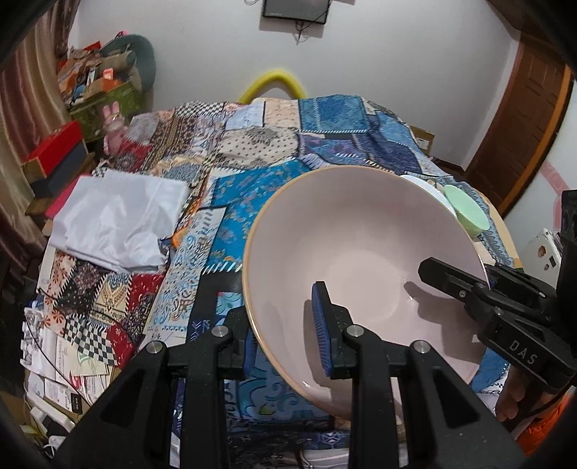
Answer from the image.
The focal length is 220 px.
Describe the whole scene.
A black gripper holds a pale pink bowl above a table spread with a colourful patchwork-patterned cloth, with a folded white cloth lying on the left. A pale green bowl sits on the right, and a yellow arched object stands at the far edge. Behind the table are a white wall, a brown wooden door and a pile of assorted items beside a curtain.
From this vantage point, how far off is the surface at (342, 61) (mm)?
The surface at (342, 61) appears at a camera distance of 1160 mm.
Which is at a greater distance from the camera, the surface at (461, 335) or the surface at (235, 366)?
Between the surface at (461, 335) and the surface at (235, 366), the greater distance from the camera belongs to the surface at (461, 335).
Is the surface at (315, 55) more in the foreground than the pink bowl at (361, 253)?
No.
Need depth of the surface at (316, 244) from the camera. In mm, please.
From where the picture was taken, the surface at (316, 244) is about 145 mm away.
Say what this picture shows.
A black gripper holds a large pale pink bowl over a table covered with a patchwork-patterned cloth in a cluttered room.
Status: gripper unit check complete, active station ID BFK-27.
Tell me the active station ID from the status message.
The active station ID is BFK-27.
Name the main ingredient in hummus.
Chickpeas.
